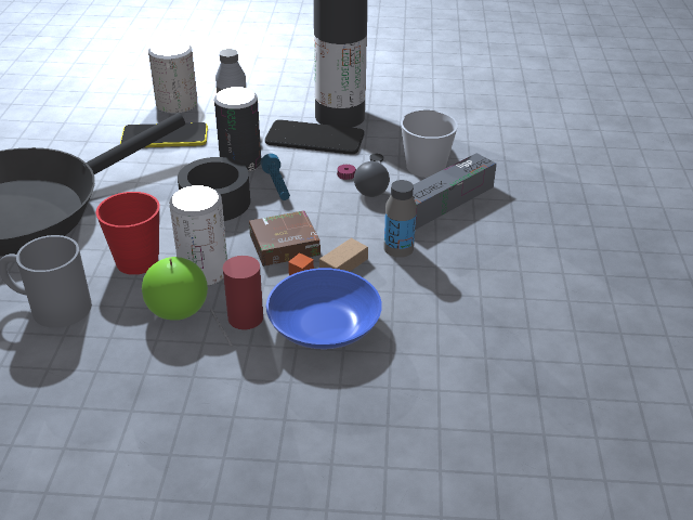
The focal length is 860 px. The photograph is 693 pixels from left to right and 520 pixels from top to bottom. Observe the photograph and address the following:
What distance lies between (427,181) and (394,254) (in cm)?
14.1

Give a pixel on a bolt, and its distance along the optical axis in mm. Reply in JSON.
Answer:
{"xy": [273, 170], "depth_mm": 1331}

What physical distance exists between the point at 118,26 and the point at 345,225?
85.4 cm

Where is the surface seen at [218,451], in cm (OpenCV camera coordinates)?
(-13.8, 20.6, 92.7)

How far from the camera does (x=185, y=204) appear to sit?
42.51 inches

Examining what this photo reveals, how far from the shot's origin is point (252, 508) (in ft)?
2.853

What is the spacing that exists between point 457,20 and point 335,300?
972 millimetres

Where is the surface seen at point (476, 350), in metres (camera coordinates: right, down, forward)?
(0.160, 0.111, 1.052)

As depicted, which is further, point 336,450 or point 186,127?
point 186,127

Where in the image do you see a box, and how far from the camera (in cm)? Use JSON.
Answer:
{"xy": [284, 237], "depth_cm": 118.5}

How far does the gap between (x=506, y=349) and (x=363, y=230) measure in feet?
0.987

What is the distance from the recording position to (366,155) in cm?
141.0

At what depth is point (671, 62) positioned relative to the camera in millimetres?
1702

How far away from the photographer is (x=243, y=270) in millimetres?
1039

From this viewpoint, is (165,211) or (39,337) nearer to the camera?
(39,337)

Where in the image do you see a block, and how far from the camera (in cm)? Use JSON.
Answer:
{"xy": [300, 263], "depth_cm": 114.5}

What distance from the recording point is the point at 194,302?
105.9 cm

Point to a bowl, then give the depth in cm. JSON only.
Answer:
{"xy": [324, 308], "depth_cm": 110.5}

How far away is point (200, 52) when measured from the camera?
171.3 cm

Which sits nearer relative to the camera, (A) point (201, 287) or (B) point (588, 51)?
(A) point (201, 287)

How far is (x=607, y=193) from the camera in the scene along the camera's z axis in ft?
4.359
